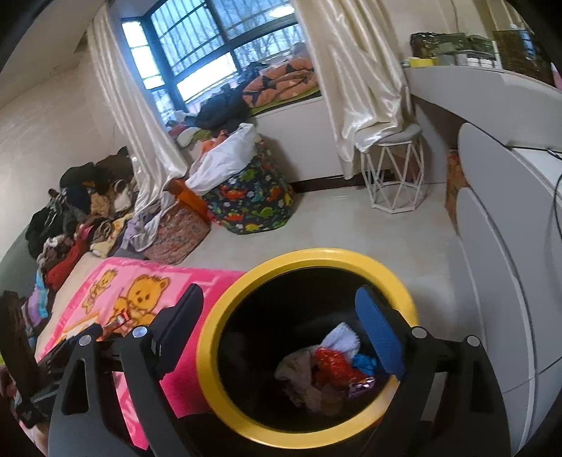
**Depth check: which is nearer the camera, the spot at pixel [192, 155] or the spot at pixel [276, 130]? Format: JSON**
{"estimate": "spot at pixel [276, 130]"}

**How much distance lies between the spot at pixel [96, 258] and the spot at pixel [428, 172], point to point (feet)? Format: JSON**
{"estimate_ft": 6.6}

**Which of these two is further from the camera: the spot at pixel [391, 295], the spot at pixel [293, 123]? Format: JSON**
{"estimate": "spot at pixel [293, 123]"}

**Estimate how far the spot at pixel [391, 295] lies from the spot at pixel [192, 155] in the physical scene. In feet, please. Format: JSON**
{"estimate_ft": 6.1}

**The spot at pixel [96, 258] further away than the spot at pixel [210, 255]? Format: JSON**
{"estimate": false}

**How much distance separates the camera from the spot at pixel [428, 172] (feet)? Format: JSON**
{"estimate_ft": 3.5}

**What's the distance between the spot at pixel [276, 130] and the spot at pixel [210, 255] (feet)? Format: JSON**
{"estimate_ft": 3.1}

